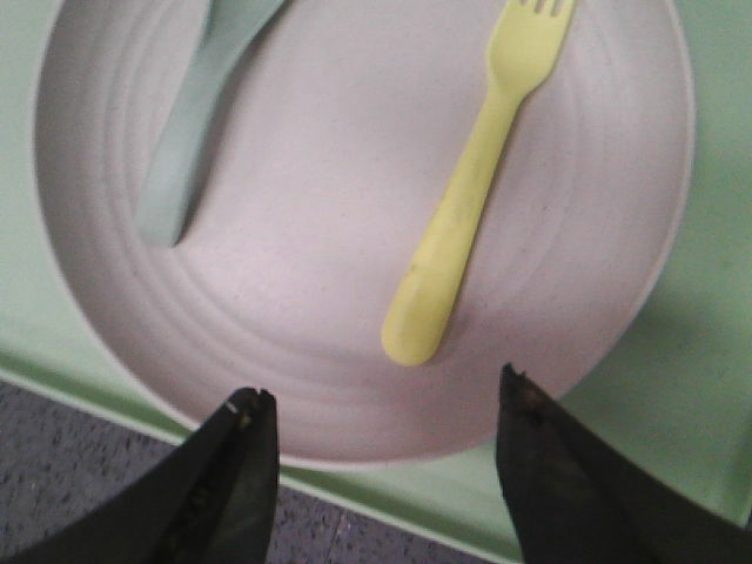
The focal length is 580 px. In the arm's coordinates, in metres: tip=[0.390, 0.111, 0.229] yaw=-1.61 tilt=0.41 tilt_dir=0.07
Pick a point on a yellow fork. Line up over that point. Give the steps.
Yellow fork: at (525, 41)
Going straight down, the gripper lands at: (398, 363)
Error right in the picture ≈ 0.051 m
Error up in the picture ≈ 0.120 m
Picture right, in the arm's axes = (cos(yaw), sin(yaw)) = (cos(-1.61), sin(-1.61)) = (-0.039, -0.999)
Picture up, in the arm's axes = (-sin(yaw), cos(yaw)) = (0.999, -0.039)
Move = error right * picture right + error up * picture up = 0.051 * (-0.039, -0.999) + 0.120 * (0.999, -0.039) = (0.118, -0.056) m
Goal = tip + move = (0.390, 0.111) + (0.118, -0.056) = (0.508, 0.055) m
Length of the move = sqrt(0.118^2 + (-0.056)^2) = 0.131 m
Lined up before moving (within 0.02 m)? 0.131 >= 0.02, so no
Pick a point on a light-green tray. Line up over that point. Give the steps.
Light-green tray: at (666, 398)
Going straight down, the gripper lands at: (398, 363)
Error right in the picture ≈ 0.102 m
Error up in the picture ≈ -0.016 m
Picture right, in the arm's axes = (cos(yaw), sin(yaw)) = (cos(-1.61), sin(-1.61)) = (-0.039, -0.999)
Picture up, in the arm's axes = (-sin(yaw), cos(yaw)) = (0.999, -0.039)
Move = error right * picture right + error up * picture up = 0.102 * (-0.039, -0.999) + (-0.016) * (0.999, -0.039) = (-0.020, -0.101) m
Goal = tip + move = (0.390, 0.111) + (-0.020, -0.101) = (0.370, 0.010) m
Length of the move = sqrt((-0.020)^2 + (-0.101)^2) = 0.103 m
Lined up before moving (within 0.02 m)? 0.103 >= 0.02, so no
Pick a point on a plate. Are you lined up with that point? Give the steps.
Plate: at (354, 102)
Going straight down, the gripper lands at: (398, 363)
Error right in the picture ≈ -0.014 m
Error up in the picture ≈ 0.101 m
Picture right, in the arm's axes = (cos(yaw), sin(yaw)) = (cos(-1.61), sin(-1.61)) = (-0.039, -0.999)
Picture up, in the arm's axes = (-sin(yaw), cos(yaw)) = (0.999, -0.039)
Move = error right * picture right + error up * picture up = -0.014 * (-0.039, -0.999) + 0.101 * (0.999, -0.039) = (0.101, 0.010) m
Goal = tip + move = (0.390, 0.111) + (0.101, 0.010) = (0.491, 0.121) m
Length of the move = sqrt(0.101^2 + 0.010^2) = 0.101 m
Lined up (within 0.02 m)? 0.101 >= 0.02, so no
